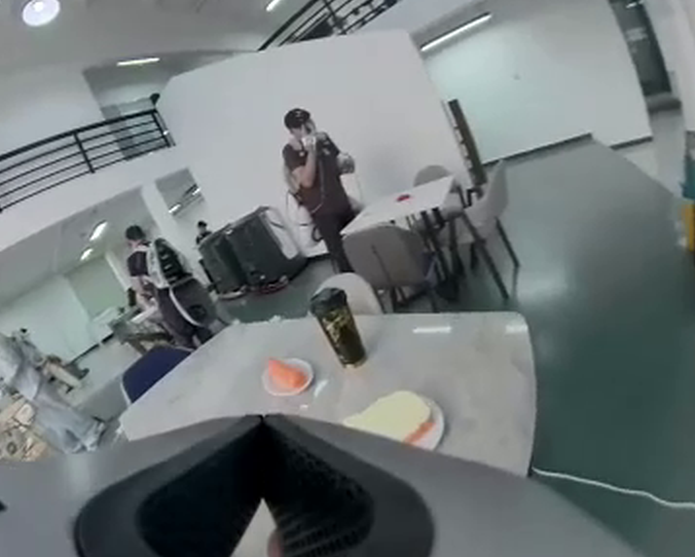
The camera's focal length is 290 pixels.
nearest to cam (pixel column 275, row 328|pixel column 265, row 108) - Pixel column 275, row 328.
pixel column 509, row 102–pixel column 275, row 328 distance - 466 centimeters.
Euclidean pixel column 232, row 242–pixel column 265, row 108 - 182 centimeters.
lens-to-pixel column 509, row 102 distance - 382 centimeters.
depth at pixel column 129, row 28 - 338 centimeters.
